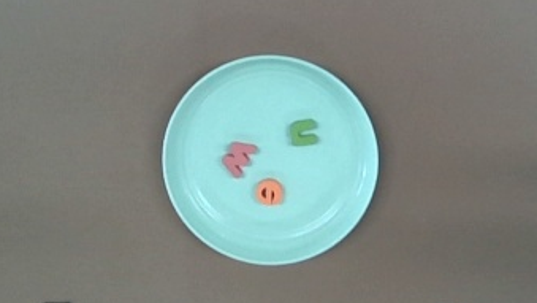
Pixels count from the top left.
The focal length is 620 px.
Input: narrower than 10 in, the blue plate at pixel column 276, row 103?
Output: yes
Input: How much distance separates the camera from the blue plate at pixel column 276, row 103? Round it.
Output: 58 cm
